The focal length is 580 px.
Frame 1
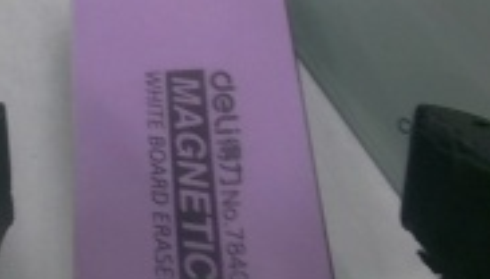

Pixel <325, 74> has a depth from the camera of 15.9 centimetres.
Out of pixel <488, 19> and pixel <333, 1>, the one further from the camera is pixel <333, 1>.
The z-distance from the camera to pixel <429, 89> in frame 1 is 13.8 centimetres.
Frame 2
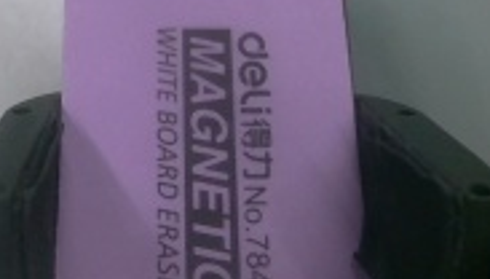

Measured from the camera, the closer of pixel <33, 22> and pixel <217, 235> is pixel <217, 235>.
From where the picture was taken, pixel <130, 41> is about 9.1 centimetres away.
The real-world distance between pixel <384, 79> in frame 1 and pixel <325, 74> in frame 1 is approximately 1.8 centimetres.
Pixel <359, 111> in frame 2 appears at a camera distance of 9.5 centimetres.
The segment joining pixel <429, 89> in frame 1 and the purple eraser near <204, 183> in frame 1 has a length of 5.6 centimetres.
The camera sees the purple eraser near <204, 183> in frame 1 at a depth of 12.0 centimetres.
